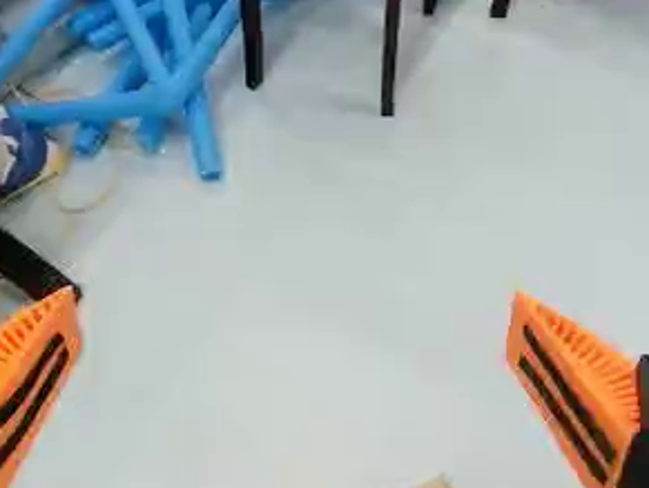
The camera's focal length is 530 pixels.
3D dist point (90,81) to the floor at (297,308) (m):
0.859
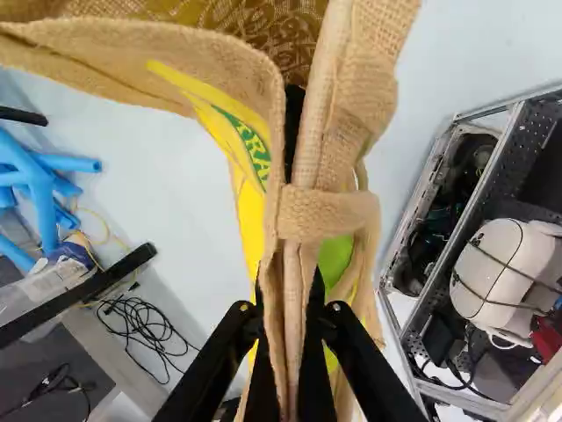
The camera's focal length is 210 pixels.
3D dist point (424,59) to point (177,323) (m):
1.395
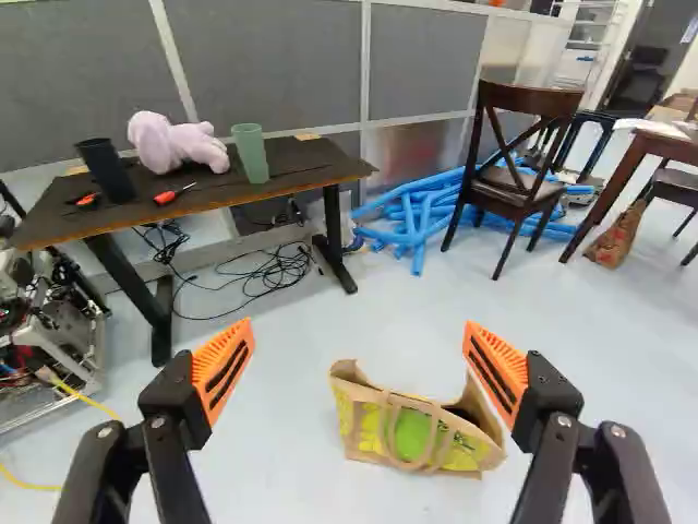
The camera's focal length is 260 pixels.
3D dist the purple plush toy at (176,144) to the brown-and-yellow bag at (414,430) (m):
1.199
